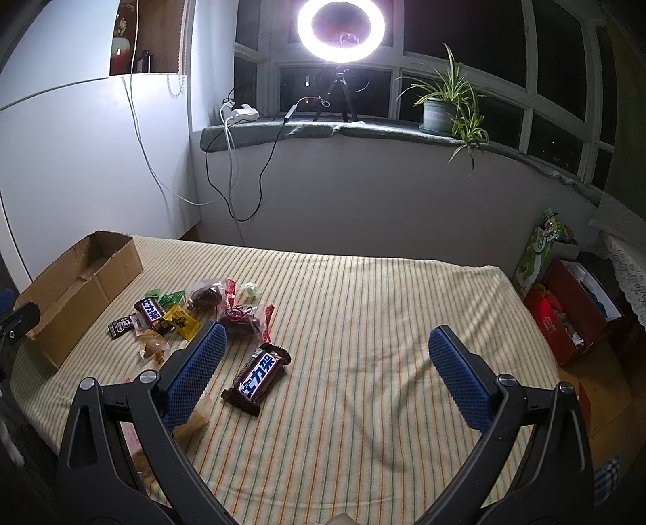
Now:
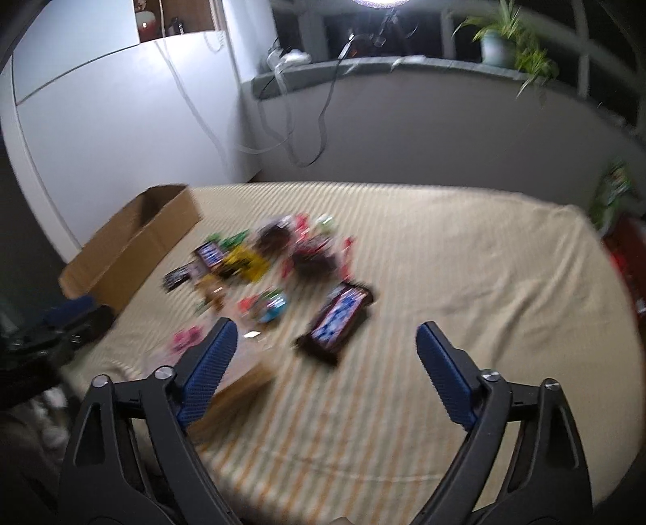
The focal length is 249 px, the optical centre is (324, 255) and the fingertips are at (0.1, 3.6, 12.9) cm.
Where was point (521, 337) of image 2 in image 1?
[424, 390]
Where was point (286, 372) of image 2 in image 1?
[216, 419]
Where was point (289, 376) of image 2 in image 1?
[219, 423]
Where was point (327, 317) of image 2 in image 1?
[250, 374]
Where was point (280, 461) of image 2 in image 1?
[217, 490]
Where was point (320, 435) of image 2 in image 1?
[247, 470]
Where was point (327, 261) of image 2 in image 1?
[251, 326]
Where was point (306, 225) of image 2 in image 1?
[234, 290]
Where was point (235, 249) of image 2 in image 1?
[172, 308]
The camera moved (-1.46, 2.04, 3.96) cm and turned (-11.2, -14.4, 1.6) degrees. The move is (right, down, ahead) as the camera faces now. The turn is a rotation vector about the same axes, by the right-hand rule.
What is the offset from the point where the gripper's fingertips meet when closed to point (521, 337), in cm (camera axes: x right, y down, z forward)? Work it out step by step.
In image 1: (424, 390)
Lens distortion: too large to triangulate
Depth by eye ≈ 15.0 cm
Right of the camera ≈ 16.3 cm
Down from the camera ≈ 6.9 cm
From the fingertips = (right, down, depth) - fingertips = (16.3, 6.9, 15.0) - (0.1, 3.6, 12.9) = (16.2, 3.3, 2.1) cm
Is that point where the fingertips would close? no
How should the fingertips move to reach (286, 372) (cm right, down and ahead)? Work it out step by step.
In image 1: (216, 419)
Lens distortion: too large to triangulate
Depth by eye ≈ 17.6 cm
Right of the camera ≈ -3.0 cm
Down from the camera ≈ 9.1 cm
From the fingertips = (right, down, depth) - fingertips = (-3.0, 9.1, 17.6) - (0.1, 3.6, 12.9) = (-3.1, 5.5, 4.7) cm
Is that point where the fingertips would close? no
